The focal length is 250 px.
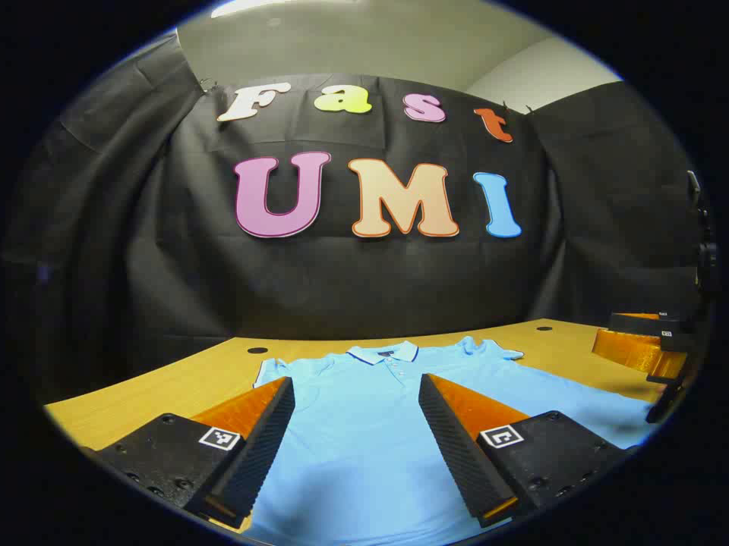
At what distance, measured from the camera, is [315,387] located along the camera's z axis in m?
0.334

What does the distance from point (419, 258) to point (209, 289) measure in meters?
0.656

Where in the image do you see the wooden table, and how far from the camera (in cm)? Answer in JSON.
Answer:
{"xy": [175, 387], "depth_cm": 25.9}

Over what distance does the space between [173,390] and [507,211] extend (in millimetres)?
1044

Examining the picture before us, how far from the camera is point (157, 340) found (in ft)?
1.992

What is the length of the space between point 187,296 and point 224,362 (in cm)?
37.2

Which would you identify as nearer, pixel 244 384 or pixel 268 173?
pixel 244 384

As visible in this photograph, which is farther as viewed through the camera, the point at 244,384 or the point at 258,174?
the point at 258,174

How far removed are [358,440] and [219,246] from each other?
70.2 cm

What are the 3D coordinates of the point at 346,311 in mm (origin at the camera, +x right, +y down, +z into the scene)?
(-51, 124, 682)

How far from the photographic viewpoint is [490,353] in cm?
40.6

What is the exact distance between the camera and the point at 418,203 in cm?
70.4

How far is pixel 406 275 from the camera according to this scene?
27.42 inches

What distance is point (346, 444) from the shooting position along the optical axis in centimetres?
18.4

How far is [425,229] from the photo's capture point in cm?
70.3

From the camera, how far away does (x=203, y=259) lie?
0.645 metres

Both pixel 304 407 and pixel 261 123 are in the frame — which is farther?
pixel 261 123

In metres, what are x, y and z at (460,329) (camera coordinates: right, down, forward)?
(0.305, 0.201, 0.708)

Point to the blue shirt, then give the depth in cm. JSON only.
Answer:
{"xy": [366, 425], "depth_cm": 22.1}
